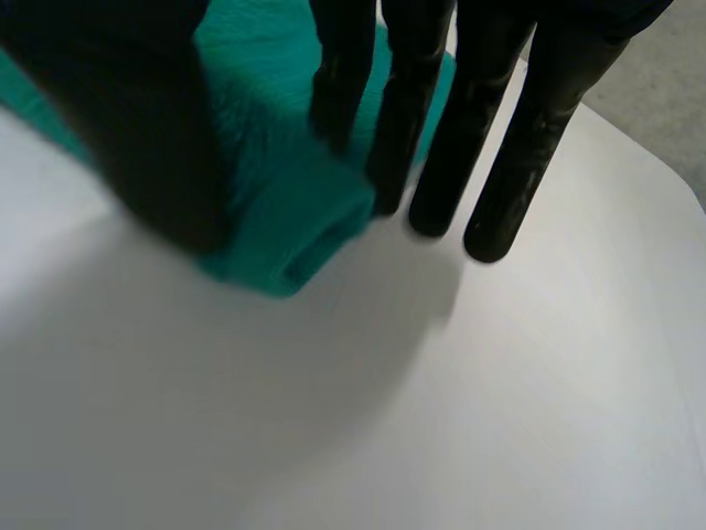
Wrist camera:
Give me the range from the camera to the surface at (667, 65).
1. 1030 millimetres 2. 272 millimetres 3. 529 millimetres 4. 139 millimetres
3.
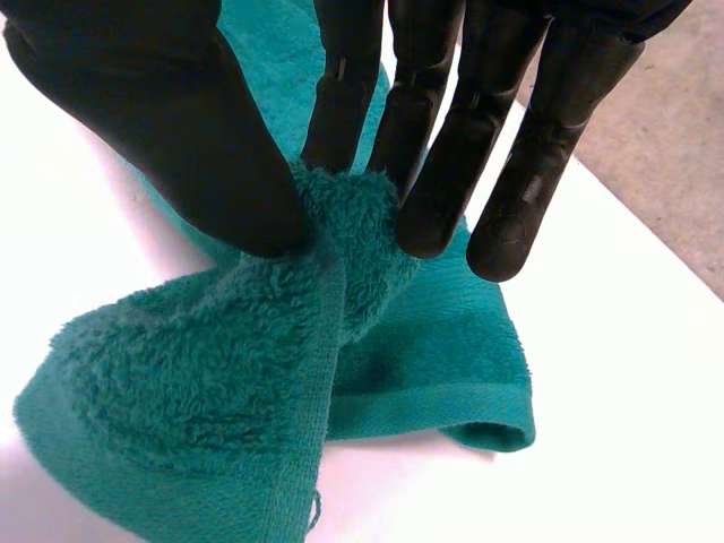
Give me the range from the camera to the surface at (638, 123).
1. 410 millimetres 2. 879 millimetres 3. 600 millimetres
3.
